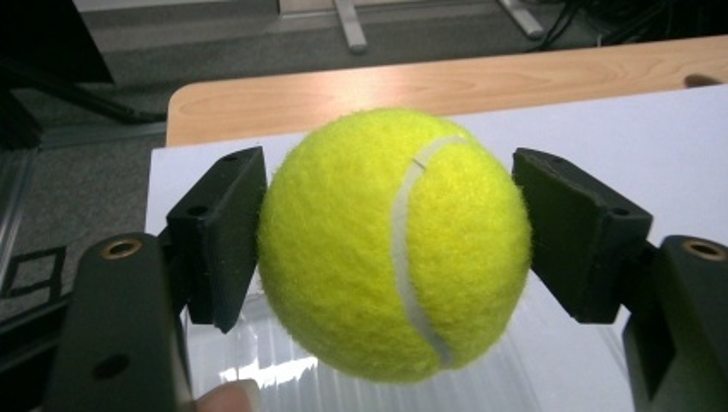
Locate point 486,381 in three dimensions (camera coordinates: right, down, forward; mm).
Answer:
(66, 95, 200)

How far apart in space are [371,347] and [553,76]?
0.421 m

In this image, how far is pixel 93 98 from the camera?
3.550ft

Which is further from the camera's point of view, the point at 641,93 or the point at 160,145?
the point at 160,145

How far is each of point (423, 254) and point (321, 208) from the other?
0.019 meters

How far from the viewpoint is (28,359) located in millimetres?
63

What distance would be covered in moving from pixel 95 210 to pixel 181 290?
117.6 centimetres

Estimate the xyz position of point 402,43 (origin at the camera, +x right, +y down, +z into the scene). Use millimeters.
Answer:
(163, -689, 1574)

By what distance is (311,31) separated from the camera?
1.590m

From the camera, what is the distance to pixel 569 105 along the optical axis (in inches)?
13.31

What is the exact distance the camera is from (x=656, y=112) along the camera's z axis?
13.36 inches

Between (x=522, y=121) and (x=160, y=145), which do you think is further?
(x=160, y=145)

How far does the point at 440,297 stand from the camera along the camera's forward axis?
0.207 ft

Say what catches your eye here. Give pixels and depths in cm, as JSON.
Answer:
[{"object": "yellow tennis ball", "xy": [395, 239], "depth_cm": 6.1}]

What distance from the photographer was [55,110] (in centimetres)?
120.4

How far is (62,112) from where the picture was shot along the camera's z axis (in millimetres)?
1205

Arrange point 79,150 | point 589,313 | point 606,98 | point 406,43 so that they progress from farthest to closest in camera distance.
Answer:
point 406,43 > point 79,150 > point 606,98 > point 589,313

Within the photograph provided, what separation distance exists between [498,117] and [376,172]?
0.964 ft
